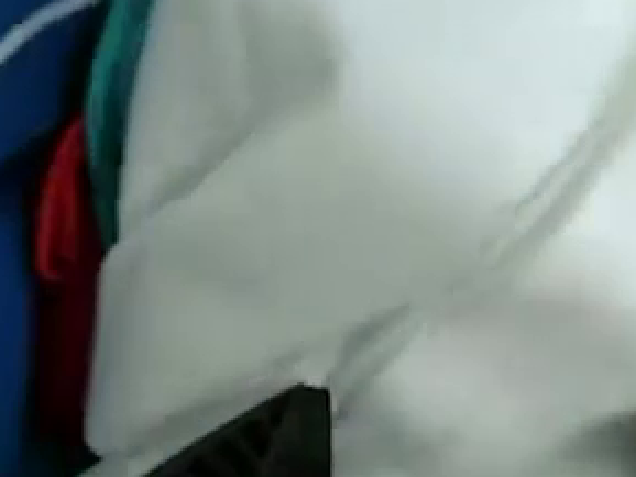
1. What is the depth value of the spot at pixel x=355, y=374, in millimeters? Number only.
144
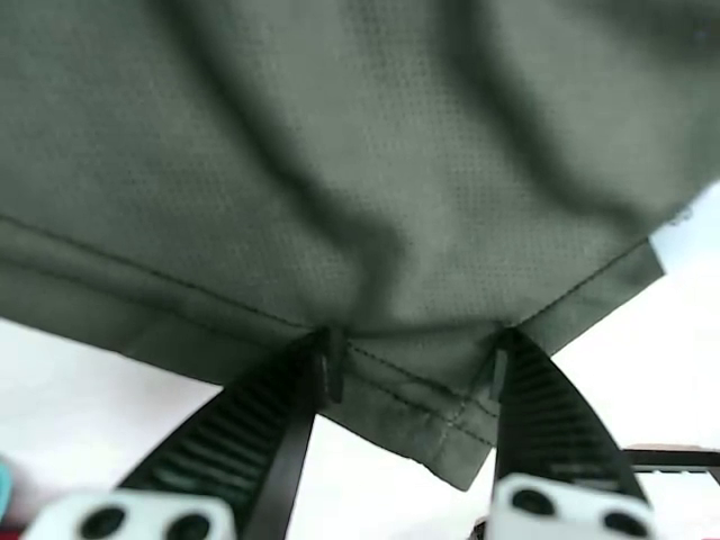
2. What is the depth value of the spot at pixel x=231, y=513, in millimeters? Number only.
75
